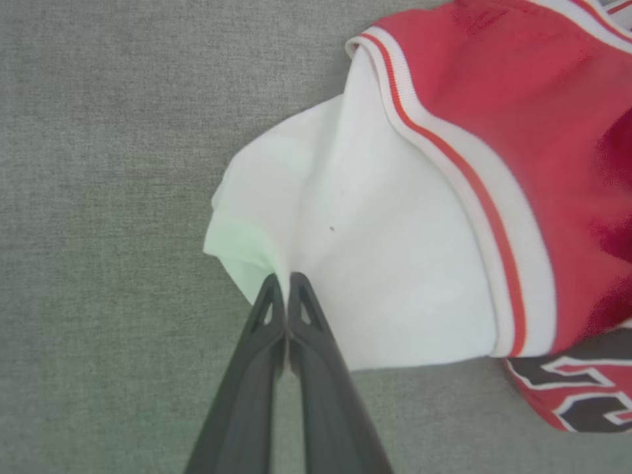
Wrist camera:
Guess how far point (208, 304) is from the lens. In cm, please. About 14.6 centimetres
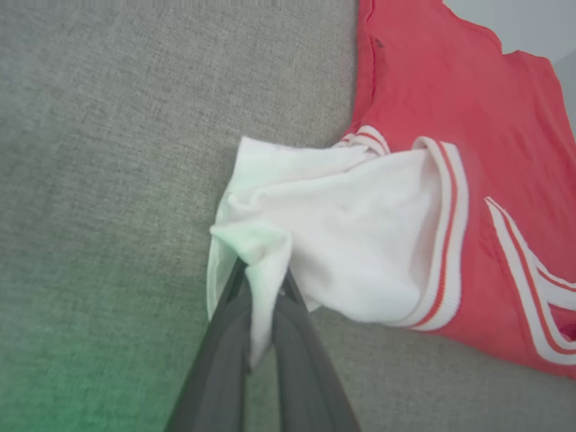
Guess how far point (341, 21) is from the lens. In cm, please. About 17.0 centimetres
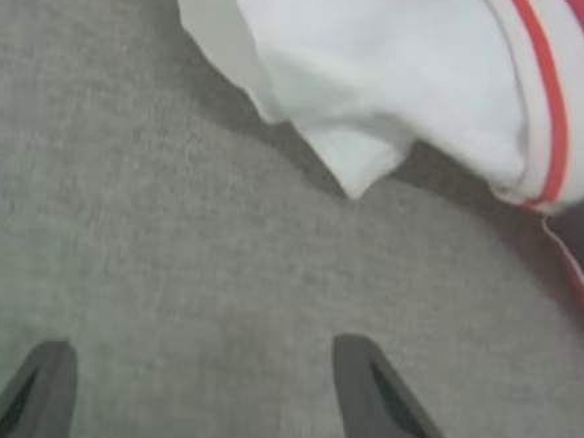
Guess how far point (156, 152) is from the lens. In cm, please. About 14.8 centimetres
